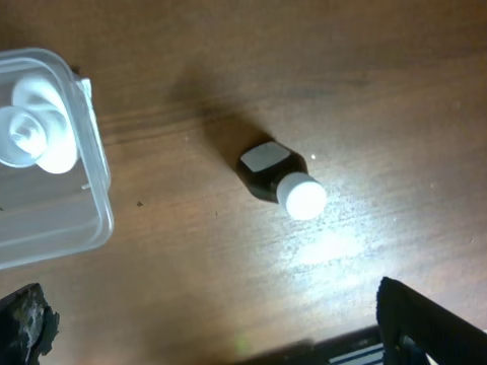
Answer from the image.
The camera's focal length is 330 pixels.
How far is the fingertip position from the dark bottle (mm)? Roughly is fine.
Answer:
185 mm away.
